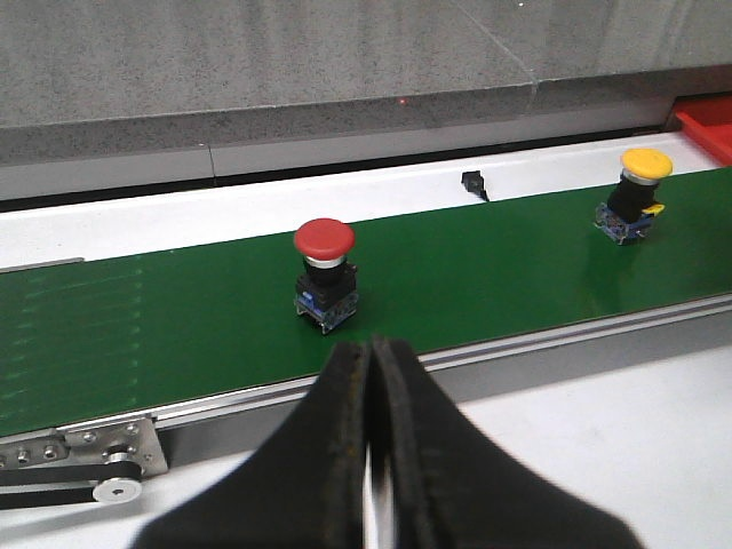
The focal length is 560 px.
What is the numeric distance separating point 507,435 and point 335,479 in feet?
1.252

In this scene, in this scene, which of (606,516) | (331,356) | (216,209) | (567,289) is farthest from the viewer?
(216,209)

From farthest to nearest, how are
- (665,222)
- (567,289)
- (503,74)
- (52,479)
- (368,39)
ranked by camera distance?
(368,39), (503,74), (665,222), (567,289), (52,479)

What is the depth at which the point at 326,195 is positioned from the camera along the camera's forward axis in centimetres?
63.2

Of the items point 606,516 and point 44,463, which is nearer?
point 606,516

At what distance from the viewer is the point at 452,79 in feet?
2.100

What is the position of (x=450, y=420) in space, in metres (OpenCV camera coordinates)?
(0.012, 0.026, 0.084)

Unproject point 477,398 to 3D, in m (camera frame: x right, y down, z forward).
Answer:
(0.086, 0.117, 0.440)

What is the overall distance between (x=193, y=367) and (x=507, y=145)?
49.3 cm

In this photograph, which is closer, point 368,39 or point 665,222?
point 665,222

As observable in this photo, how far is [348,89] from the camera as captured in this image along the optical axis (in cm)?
61.4

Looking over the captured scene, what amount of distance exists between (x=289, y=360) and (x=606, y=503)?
23.4cm

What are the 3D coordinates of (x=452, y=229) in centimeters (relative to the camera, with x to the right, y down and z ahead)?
(7.3, -1.7, 48.1)

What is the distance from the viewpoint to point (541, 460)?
1.320 ft

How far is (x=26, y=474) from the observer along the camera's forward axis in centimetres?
32.4

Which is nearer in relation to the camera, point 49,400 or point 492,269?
point 49,400

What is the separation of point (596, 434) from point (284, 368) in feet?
0.774

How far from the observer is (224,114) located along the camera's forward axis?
22.65 inches

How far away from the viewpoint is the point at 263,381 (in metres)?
0.363

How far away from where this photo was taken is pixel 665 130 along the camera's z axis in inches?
29.75

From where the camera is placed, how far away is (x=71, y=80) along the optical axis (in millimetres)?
611

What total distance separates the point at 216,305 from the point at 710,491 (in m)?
0.367

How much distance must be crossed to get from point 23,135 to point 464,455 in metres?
0.597
